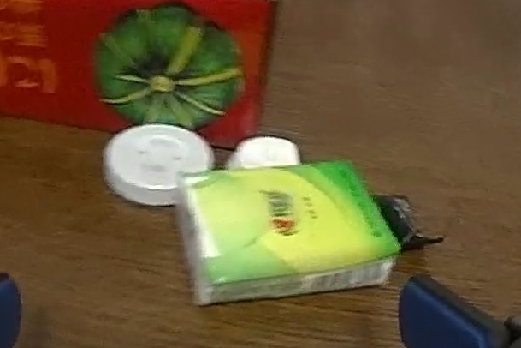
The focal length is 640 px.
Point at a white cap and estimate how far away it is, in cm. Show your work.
Location: (146, 160)
Edge pixels: (103, 165), (213, 165)
Span in pixels = 213 - 103 = 110 px
Actual span ≈ 4.2 cm
Distance = focal length × actual span / span in pixels = 640 × 4.2 / 110 = 24.4 cm
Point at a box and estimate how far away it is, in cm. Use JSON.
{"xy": [269, 230], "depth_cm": 20.4}
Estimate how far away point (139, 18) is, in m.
0.235
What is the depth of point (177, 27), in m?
0.236
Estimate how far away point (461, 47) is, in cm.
38.0
